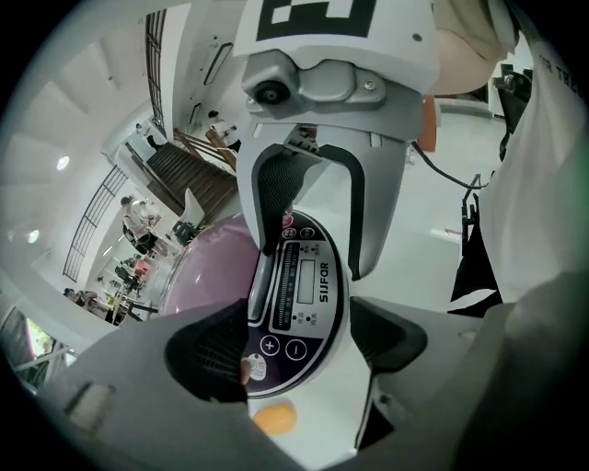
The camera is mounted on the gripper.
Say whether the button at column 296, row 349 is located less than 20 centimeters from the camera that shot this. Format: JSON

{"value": true}

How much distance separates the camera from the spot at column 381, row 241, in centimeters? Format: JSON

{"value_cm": 9.4}

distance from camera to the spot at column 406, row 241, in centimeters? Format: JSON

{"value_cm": 27.8}

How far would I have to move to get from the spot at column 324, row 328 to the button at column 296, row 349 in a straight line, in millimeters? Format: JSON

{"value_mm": 26}

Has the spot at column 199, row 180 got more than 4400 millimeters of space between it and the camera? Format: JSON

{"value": false}

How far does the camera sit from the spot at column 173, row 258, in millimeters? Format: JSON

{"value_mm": 2320}

